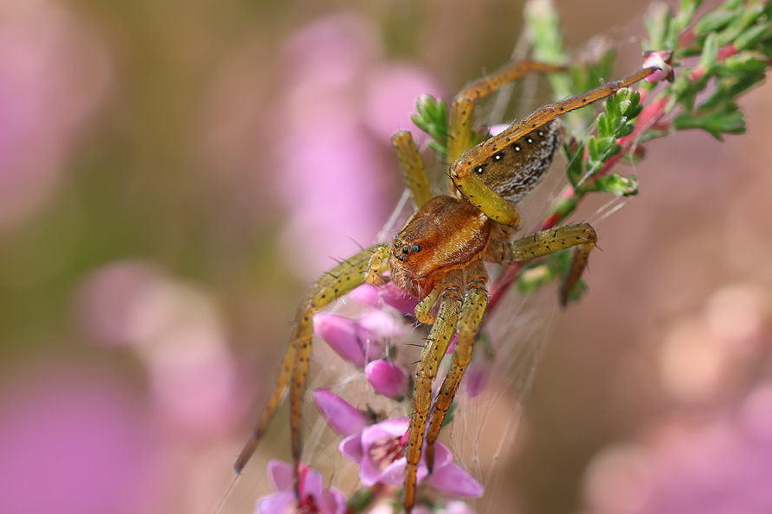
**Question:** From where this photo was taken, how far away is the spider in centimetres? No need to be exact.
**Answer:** 4

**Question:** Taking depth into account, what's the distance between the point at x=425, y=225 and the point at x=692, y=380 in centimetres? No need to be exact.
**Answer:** 3

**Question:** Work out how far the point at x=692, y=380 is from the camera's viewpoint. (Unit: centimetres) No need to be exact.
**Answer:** 6

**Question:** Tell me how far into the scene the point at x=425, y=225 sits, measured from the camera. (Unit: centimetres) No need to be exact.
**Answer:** 4

